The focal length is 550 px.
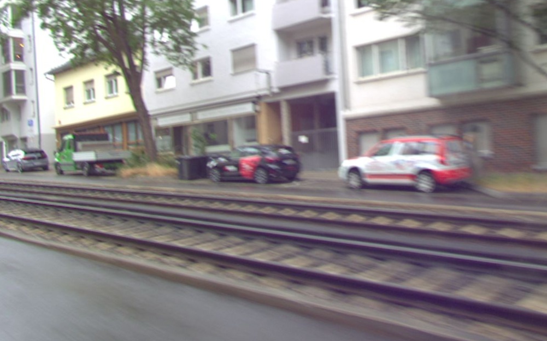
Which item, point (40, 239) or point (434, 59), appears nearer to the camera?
point (40, 239)

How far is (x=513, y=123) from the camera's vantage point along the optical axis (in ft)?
58.3

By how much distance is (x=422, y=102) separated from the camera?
20361 mm

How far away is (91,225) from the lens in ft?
40.5

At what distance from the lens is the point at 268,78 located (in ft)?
85.2

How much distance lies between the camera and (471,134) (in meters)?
19.1

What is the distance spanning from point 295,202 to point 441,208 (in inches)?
139

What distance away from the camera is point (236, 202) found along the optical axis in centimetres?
1484

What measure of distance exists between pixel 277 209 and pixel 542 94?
10.1 meters

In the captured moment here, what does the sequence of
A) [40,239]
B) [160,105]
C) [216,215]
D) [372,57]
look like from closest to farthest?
[40,239]
[216,215]
[372,57]
[160,105]

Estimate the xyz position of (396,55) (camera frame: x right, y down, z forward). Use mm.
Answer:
(5027, -4550, 21567)

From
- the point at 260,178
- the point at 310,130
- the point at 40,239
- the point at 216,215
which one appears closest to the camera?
the point at 40,239

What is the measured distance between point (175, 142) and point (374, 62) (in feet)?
56.4

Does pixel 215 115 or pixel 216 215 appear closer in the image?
pixel 216 215

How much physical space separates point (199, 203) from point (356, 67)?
1062 cm

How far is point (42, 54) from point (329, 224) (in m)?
44.0

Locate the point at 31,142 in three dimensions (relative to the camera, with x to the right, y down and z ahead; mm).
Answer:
(-17832, -2073, 42804)

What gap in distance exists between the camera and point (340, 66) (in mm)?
23279

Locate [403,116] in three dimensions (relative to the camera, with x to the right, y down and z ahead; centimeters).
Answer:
(512, -206, 2104)

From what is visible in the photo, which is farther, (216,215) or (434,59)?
(434,59)

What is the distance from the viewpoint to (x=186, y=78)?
31.1 m

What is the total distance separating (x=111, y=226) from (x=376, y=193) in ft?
27.0

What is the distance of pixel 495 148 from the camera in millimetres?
18376
